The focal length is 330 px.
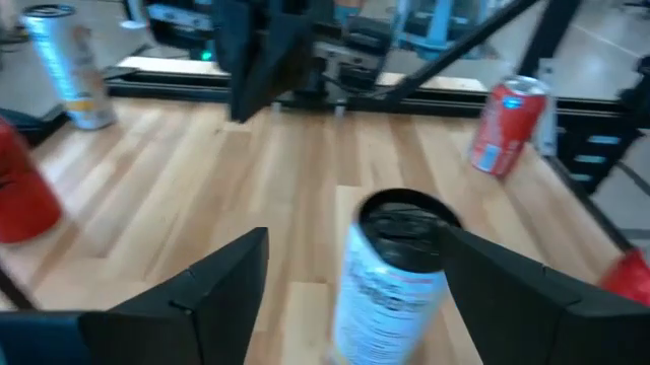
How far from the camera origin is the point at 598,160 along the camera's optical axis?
2.043 feet

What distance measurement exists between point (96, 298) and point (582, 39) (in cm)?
457.0

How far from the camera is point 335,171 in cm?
44.3

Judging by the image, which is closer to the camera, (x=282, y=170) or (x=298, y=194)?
(x=298, y=194)

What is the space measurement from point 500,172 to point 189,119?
1.547 ft

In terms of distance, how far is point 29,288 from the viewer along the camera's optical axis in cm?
28.9

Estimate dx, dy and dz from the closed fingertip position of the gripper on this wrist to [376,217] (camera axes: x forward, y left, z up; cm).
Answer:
(5.4, -1.4, 0.3)

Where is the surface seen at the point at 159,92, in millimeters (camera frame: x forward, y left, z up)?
(569, 291, 162)

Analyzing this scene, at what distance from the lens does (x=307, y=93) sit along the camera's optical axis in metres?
0.563

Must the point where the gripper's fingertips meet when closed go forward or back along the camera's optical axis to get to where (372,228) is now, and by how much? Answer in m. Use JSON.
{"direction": "forward", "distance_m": 0.048}

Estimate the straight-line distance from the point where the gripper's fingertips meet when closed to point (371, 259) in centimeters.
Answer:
4.2

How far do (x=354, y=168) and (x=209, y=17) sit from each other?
0.875 ft

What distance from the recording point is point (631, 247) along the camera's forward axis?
0.366 meters

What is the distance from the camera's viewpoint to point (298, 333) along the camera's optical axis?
27.4 cm

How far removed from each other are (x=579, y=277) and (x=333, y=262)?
0.827 ft

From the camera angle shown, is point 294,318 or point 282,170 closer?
point 294,318

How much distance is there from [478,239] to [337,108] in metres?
0.488

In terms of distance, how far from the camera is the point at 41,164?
1.371ft

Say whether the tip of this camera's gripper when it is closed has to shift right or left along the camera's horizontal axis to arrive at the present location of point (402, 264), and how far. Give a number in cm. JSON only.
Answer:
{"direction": "right", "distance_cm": 2.3}

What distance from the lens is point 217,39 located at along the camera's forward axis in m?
0.232

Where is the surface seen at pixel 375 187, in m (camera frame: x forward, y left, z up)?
(0.424, -0.062, -0.002)

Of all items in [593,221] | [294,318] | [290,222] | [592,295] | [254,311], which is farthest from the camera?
[593,221]

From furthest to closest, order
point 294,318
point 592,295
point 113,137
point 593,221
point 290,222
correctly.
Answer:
1. point 113,137
2. point 593,221
3. point 290,222
4. point 294,318
5. point 592,295

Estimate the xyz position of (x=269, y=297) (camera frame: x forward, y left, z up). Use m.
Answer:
(0.297, 0.052, -0.101)

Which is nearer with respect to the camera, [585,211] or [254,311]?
[254,311]

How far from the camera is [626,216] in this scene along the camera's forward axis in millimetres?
1659

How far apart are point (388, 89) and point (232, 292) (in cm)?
56.3
